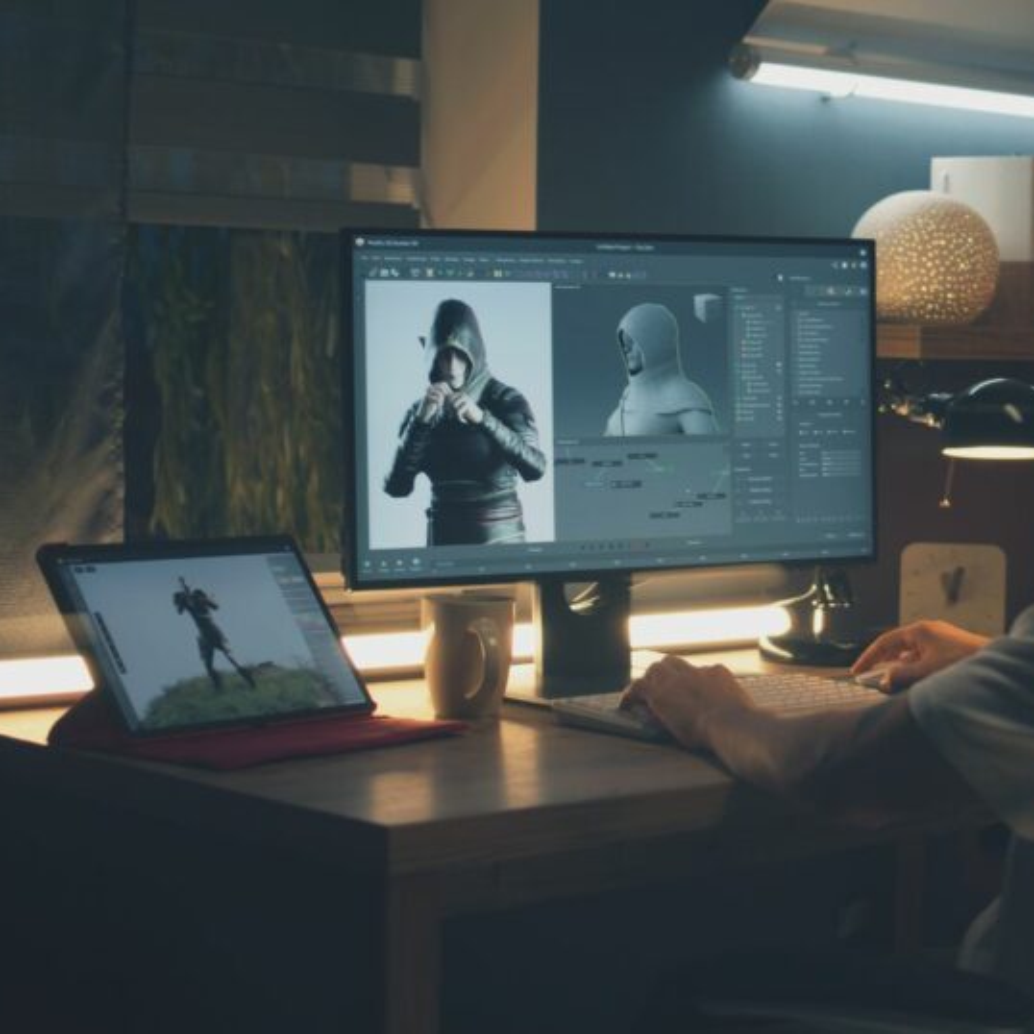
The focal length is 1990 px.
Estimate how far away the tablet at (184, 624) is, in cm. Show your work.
Edges: (37, 553), (373, 707)
Physical size ≈ 33.4 cm
Size in the image = sqrt((373 - 37)^2 + (707 - 553)^2) = 370 px
Distance from the camera = focal length * physical size / size in the image = 1990 * 33.4 / 370 = 179.6 cm
